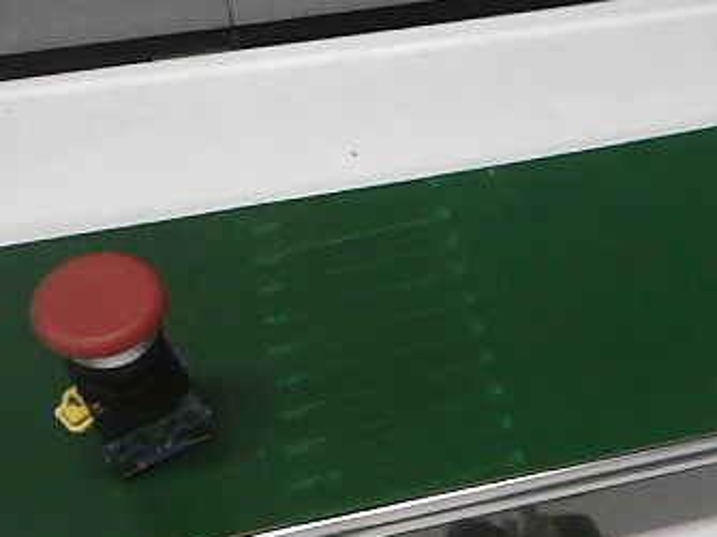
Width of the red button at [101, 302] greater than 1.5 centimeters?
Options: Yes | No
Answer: Yes
